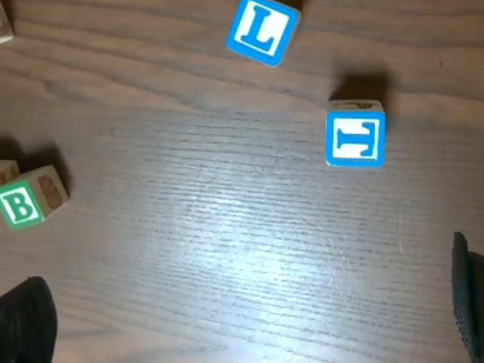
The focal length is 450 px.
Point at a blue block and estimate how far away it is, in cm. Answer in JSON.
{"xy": [265, 22], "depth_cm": 22.8}
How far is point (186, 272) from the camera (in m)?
0.318
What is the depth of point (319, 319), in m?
0.307
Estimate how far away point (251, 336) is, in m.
0.322
